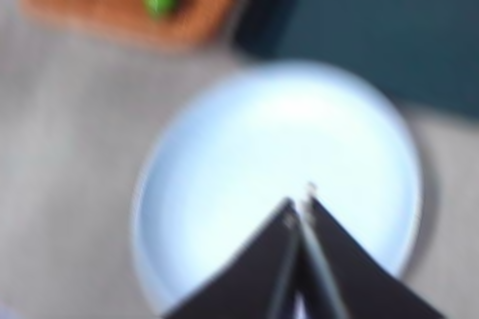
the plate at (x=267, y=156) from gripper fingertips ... 29.9 cm.
